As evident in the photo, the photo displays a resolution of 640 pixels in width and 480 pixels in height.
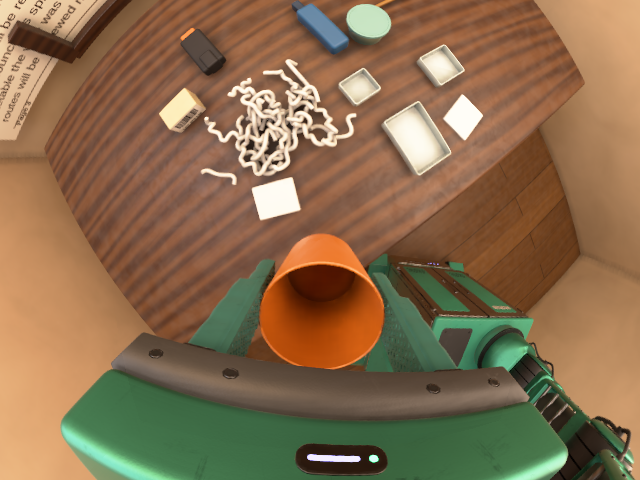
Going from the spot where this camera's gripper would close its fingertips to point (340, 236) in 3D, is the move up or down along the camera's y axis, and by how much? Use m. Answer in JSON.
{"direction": "up", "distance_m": 0.040}

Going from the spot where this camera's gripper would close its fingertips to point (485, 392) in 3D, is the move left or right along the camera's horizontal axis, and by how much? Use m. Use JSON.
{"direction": "right", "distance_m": 0.049}

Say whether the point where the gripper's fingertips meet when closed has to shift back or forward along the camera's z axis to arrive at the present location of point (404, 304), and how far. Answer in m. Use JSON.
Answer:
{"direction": "back", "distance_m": 0.057}

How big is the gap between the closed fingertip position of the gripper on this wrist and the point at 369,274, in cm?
111.1

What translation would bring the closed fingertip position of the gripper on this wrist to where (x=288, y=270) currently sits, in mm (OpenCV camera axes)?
(-19, -15, -61)

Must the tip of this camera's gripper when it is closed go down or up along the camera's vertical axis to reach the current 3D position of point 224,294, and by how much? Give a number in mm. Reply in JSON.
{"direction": "down", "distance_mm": 113}

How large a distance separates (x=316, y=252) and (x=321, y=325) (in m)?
0.08

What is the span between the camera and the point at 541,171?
128.1cm

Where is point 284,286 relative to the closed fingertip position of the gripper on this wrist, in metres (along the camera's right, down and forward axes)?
(-0.032, 0.008, 0.019)

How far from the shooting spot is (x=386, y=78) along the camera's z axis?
0.55 meters

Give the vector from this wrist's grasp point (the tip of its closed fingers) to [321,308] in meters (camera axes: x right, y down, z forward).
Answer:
(-0.001, 0.030, 0.031)

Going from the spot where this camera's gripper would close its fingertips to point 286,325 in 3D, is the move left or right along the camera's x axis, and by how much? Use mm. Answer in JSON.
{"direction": "left", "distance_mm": 27}

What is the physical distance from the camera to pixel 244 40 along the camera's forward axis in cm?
52.4

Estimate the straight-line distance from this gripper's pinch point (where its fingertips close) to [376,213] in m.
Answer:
0.45

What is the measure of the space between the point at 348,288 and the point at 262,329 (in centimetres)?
11.0

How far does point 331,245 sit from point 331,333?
6.9 centimetres

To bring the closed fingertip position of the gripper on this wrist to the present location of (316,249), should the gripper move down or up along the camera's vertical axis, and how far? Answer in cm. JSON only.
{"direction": "up", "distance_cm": 2.6}

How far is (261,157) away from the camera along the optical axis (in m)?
0.57

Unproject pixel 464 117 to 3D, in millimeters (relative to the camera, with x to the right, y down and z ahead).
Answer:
(363, -308, 553)

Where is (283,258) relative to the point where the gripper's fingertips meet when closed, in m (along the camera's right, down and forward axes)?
(-0.091, 0.013, 0.440)
